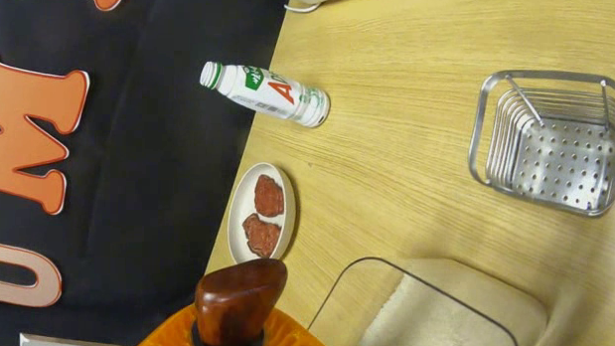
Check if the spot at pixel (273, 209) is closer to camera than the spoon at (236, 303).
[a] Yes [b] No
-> b
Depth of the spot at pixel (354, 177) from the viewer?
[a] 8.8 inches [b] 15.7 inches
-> b
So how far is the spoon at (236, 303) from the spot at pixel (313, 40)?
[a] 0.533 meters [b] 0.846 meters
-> a
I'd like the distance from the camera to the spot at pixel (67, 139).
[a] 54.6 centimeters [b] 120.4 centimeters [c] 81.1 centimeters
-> a
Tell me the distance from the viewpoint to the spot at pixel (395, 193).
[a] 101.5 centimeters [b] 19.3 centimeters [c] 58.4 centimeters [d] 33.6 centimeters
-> d
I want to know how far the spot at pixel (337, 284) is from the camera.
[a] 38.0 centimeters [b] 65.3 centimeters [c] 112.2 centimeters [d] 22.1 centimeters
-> a
